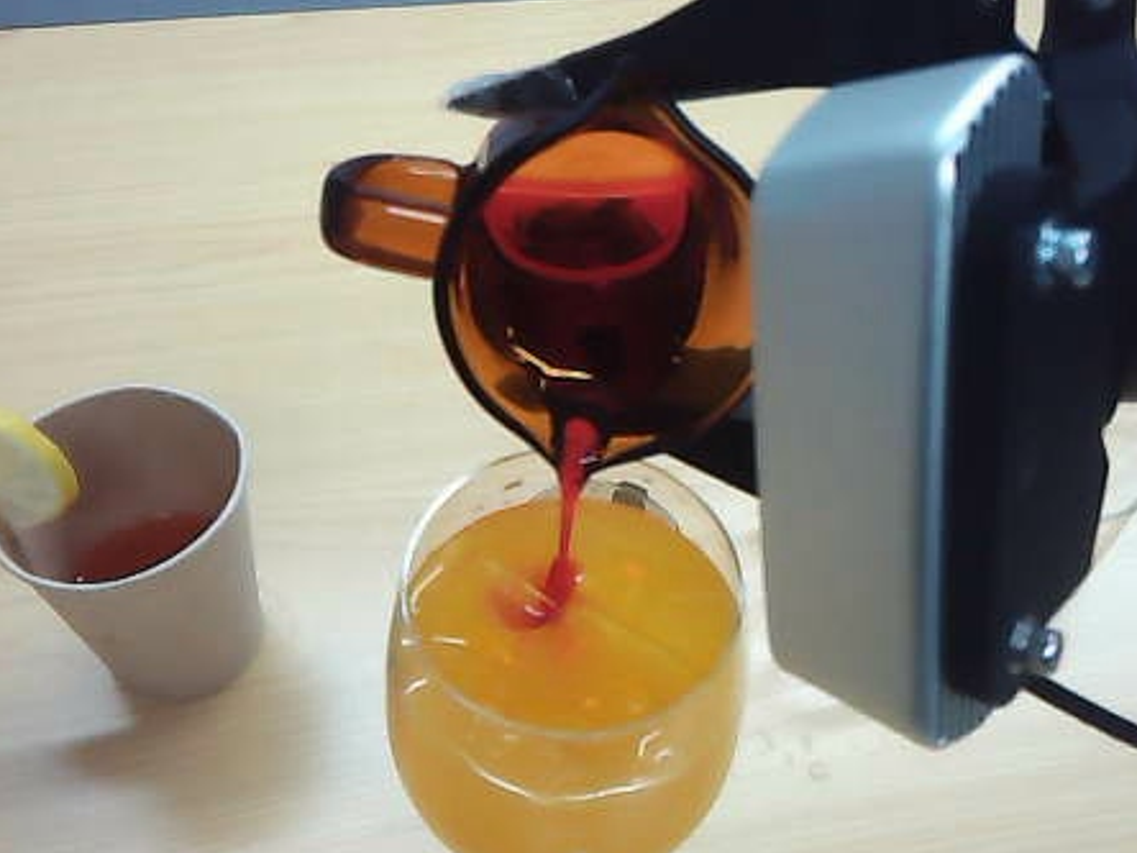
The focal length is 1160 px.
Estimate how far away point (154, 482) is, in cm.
39.6
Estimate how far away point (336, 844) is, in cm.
38.4
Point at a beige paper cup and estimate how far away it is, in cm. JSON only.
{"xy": [157, 457], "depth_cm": 39.0}
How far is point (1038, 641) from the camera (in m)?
0.13
